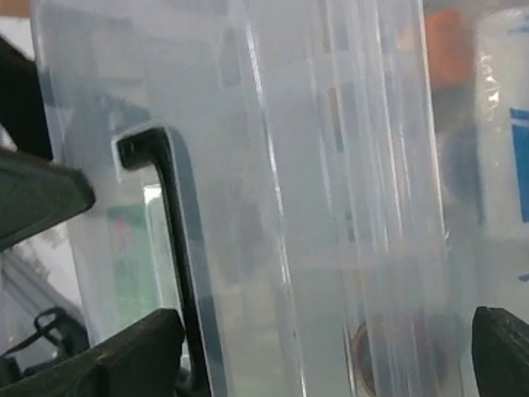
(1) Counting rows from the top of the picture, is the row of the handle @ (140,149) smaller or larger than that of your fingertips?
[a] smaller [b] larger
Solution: [a] smaller
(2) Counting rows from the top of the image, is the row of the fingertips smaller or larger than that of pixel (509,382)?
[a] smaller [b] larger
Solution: [a] smaller
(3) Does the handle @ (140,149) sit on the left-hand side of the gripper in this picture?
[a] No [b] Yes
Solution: [b] Yes
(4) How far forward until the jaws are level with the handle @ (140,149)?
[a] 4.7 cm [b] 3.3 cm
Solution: [a] 4.7 cm
